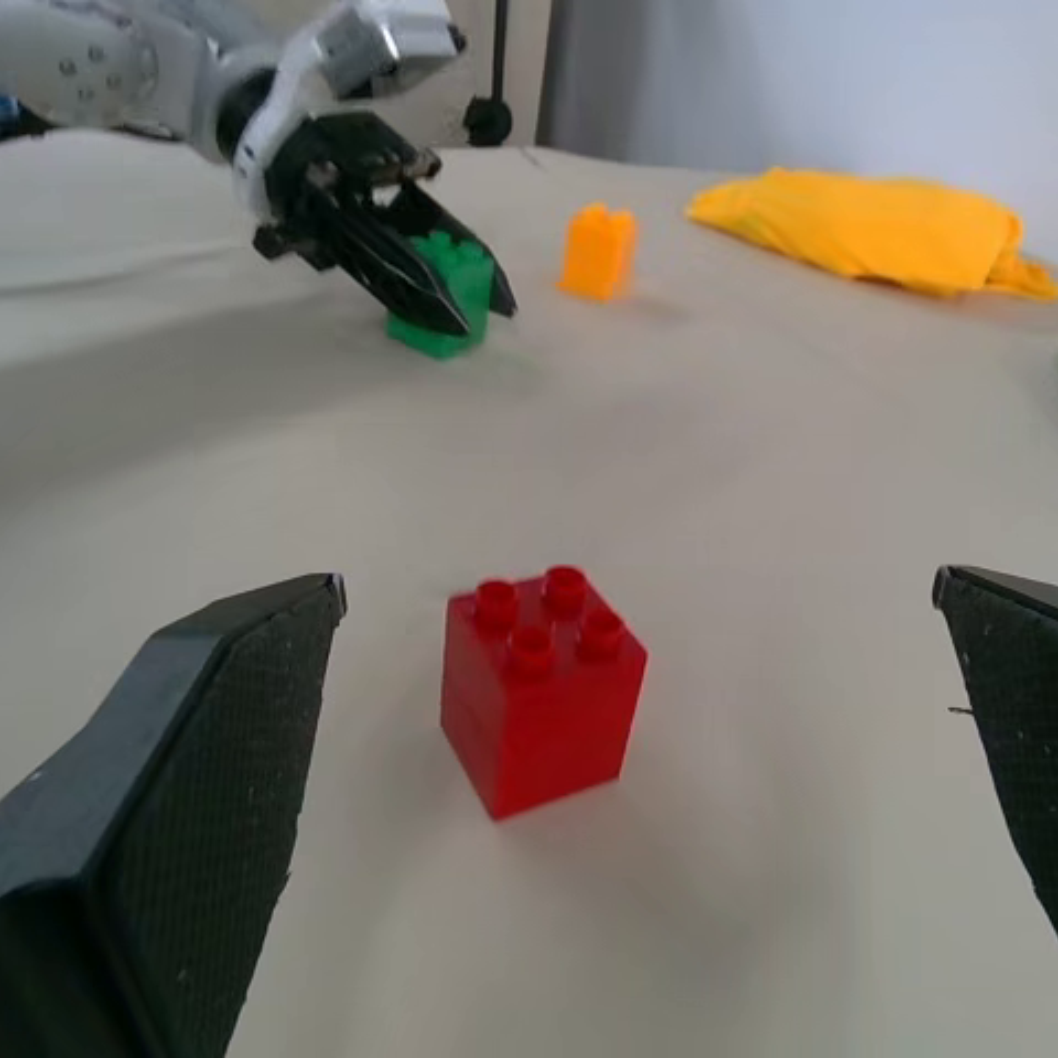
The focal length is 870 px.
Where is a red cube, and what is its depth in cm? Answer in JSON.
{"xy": [541, 686], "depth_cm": 16.9}
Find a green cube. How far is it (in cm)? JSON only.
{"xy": [461, 283], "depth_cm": 36.8}
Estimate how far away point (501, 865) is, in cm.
17.3
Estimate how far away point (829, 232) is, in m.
0.609
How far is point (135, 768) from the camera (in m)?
0.061
